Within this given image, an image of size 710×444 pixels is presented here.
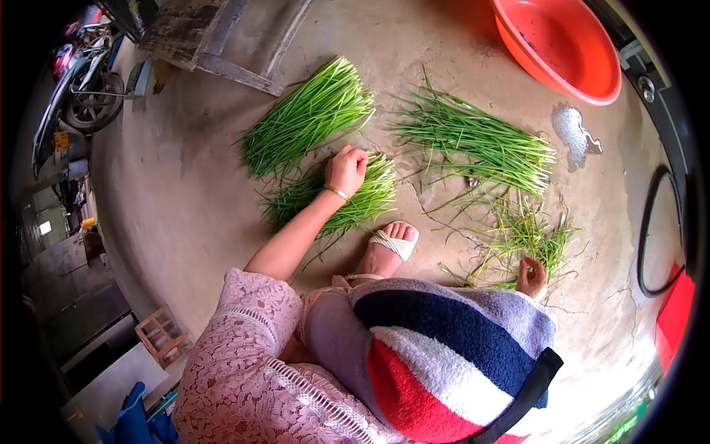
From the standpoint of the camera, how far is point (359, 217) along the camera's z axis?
0.511m

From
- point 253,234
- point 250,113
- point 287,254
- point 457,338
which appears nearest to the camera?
point 457,338

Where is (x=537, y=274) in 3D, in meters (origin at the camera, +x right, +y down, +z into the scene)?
(0.350, 0.096, 0.320)

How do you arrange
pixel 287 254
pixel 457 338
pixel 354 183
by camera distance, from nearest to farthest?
pixel 457 338 → pixel 287 254 → pixel 354 183

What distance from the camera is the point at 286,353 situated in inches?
10.61

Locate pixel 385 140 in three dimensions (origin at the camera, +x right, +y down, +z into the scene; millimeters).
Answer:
(68, -175, 454)

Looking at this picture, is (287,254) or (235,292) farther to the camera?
(287,254)

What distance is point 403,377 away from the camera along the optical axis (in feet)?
0.407

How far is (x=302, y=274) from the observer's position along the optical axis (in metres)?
0.626

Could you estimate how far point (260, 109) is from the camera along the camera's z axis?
51.7 centimetres

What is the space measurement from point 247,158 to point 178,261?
0.780 meters

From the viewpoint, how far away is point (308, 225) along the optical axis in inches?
15.13

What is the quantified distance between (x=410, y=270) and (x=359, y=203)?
0.207 metres

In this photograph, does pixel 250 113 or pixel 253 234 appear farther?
pixel 253 234

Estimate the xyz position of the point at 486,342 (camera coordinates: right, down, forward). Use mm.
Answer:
(94, 83, 124)

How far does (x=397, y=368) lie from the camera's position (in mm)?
130

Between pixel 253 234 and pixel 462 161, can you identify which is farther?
pixel 253 234

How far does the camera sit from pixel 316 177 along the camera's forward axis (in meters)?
0.509

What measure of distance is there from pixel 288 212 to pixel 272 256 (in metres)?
0.236

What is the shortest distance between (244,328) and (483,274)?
0.508 m

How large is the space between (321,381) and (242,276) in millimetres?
177

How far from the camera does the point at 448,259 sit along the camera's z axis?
1.611ft

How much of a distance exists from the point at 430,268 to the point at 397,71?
453 millimetres
